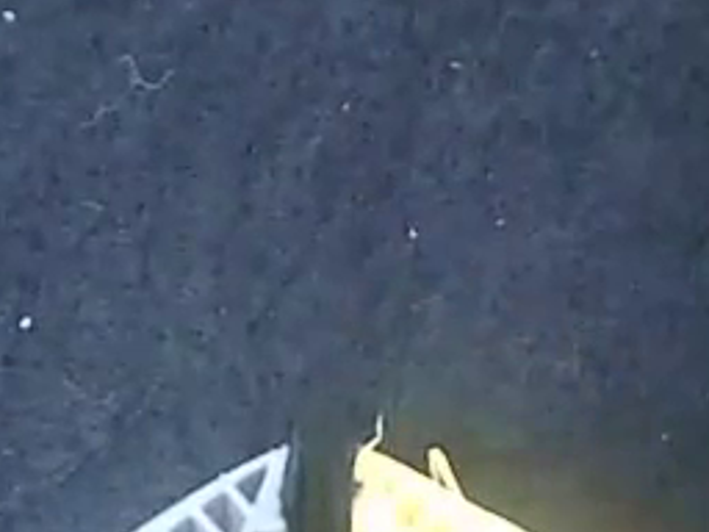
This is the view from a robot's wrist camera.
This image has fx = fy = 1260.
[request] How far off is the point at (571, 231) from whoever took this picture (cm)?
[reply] 14 cm.
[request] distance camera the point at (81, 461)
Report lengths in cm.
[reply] 14 cm.
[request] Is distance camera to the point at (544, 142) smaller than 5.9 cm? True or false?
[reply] False.
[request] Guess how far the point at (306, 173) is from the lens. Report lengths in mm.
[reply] 141 mm.
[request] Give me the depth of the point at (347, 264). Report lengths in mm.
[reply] 140 mm.
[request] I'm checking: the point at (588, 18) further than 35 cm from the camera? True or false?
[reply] False.
